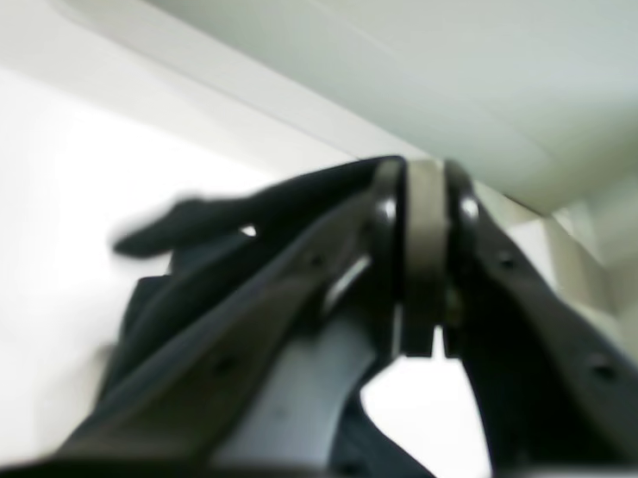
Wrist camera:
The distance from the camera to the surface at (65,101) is 38.5 centimeters.
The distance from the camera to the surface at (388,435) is 39.2 centimeters.
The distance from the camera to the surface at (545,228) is 65.7 centimeters.
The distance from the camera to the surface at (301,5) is 42.9 centimeters.
